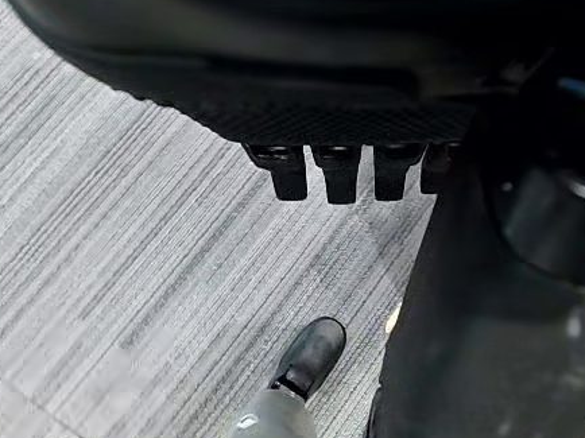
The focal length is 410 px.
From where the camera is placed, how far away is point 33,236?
0.64 meters

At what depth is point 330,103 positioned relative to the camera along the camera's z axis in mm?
63

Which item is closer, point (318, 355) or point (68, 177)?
point (318, 355)

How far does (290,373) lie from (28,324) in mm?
363

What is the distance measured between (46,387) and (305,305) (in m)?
0.36

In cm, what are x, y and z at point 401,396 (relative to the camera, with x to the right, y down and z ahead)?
(1.7, 2.9, 6.2)

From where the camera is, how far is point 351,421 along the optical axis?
54.2 centimetres

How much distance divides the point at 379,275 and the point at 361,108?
537 millimetres

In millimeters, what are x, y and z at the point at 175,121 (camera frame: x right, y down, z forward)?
(-167, -140, 660)

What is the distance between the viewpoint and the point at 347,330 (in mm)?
568

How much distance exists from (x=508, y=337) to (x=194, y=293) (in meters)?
0.59

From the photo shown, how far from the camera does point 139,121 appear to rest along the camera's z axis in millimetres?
667

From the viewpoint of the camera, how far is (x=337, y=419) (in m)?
0.55

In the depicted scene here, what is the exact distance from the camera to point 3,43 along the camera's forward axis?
715mm

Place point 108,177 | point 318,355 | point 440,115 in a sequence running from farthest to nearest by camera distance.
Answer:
1. point 108,177
2. point 318,355
3. point 440,115

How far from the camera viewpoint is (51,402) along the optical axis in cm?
59.2

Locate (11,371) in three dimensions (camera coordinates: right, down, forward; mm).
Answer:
(-372, 208, 606)

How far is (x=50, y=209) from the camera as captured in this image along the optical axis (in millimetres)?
649

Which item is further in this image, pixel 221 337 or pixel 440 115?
pixel 221 337

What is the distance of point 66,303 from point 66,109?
28.3cm

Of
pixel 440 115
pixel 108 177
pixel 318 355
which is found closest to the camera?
pixel 440 115
